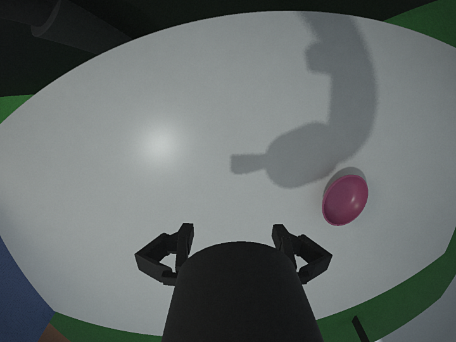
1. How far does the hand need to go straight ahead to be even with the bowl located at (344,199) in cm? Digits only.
11.7
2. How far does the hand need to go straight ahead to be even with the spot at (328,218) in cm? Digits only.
10.1
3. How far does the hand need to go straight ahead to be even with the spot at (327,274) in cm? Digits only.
12.6
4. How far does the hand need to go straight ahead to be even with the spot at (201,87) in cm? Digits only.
11.7
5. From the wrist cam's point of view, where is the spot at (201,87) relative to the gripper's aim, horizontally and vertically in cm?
3.8 to the left, then 13.7 up
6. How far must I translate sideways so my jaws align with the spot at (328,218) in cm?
15.9 to the right
